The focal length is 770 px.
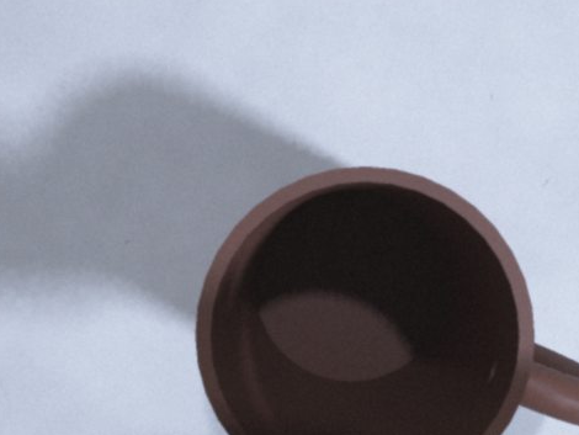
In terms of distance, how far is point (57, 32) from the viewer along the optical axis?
248 millimetres

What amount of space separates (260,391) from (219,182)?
8.3cm

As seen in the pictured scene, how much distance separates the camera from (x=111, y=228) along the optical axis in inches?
9.79

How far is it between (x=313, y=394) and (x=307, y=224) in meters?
0.054

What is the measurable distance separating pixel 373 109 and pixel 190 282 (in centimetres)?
8.1

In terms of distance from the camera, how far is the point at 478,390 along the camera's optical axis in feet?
0.551

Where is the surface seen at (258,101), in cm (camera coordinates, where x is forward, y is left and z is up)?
(24.6, 1.0, 3.7)

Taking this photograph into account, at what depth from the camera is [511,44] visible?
241mm

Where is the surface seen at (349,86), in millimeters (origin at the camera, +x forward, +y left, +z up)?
(244, -19, 42)

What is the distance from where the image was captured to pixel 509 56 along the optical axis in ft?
0.791

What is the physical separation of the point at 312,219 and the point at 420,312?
0.045 meters

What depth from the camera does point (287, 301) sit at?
0.242 meters

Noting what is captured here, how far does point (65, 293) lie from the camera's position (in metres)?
0.250

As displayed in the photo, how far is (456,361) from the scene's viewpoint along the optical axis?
0.198m
